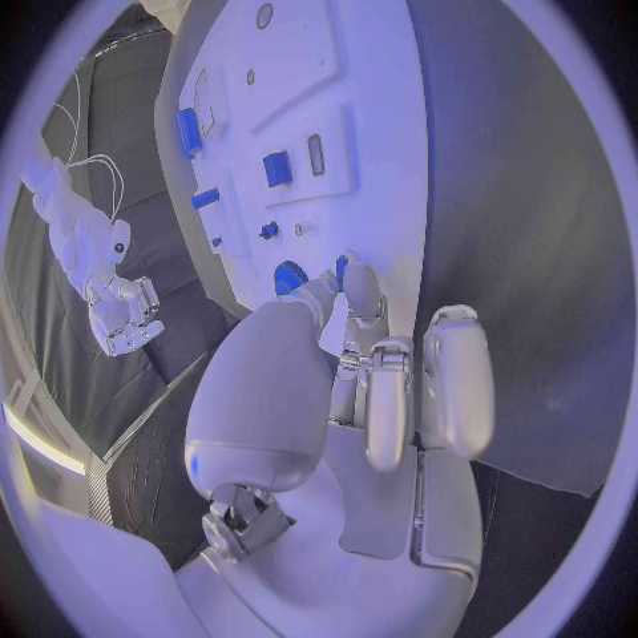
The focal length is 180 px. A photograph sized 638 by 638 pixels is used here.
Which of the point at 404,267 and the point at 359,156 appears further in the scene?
the point at 404,267

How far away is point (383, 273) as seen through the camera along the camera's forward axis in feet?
0.46

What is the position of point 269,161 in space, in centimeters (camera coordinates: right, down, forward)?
(-4.2, -10.2, 12.0)

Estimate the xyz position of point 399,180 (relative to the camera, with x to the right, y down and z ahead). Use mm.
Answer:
(49, -72, 96)

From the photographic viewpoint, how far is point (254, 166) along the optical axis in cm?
16.0

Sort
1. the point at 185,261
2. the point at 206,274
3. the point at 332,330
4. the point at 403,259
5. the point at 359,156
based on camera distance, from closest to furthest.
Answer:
the point at 359,156, the point at 403,259, the point at 332,330, the point at 206,274, the point at 185,261

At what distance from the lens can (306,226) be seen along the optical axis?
0.513 feet

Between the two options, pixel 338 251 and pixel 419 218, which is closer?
pixel 419 218

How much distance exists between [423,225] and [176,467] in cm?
110.1

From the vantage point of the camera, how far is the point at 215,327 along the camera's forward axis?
4.356 ft

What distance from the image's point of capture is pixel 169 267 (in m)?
0.84

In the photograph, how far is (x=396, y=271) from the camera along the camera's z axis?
0.435 feet

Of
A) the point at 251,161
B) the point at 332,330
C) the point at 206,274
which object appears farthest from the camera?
the point at 206,274

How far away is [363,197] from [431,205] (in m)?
0.05

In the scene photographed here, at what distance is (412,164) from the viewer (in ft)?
0.28

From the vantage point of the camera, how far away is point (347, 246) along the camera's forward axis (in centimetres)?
15.0

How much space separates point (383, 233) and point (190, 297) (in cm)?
133.1

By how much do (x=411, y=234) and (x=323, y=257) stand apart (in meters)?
0.09

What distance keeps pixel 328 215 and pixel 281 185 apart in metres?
0.05

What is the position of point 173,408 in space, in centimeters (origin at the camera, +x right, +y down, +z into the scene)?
(-91.0, 42.9, 84.4)

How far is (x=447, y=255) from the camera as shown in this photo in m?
0.10

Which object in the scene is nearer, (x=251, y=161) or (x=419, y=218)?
(x=419, y=218)

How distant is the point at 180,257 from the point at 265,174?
3.588 feet
